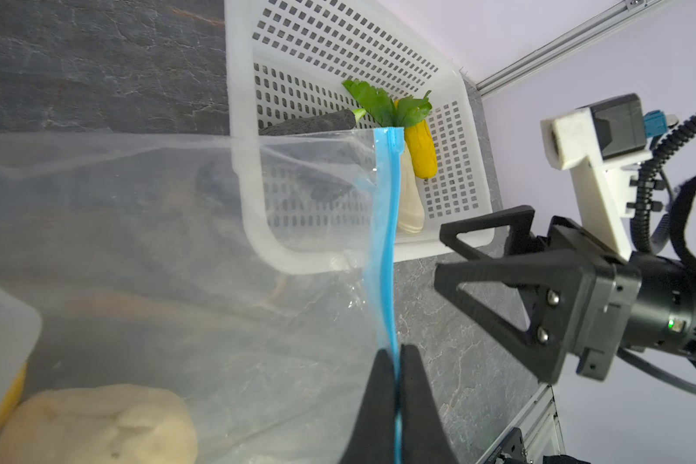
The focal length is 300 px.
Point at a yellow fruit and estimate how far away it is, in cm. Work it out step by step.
Pixel: (418, 138)
Edges: (414, 125), (429, 177)
Span in the image = sqrt((429 - 414)^2 + (177 - 125)^2) = 54 px
Physical span: about 7.7 cm
Distance from the camera = focal length * physical span / span in the image = 300 * 7.7 / 54 = 42.8 cm
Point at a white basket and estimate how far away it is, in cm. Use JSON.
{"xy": [311, 35], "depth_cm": 33.0}
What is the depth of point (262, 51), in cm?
32.4
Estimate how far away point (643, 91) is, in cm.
62.8
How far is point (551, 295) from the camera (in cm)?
15.4
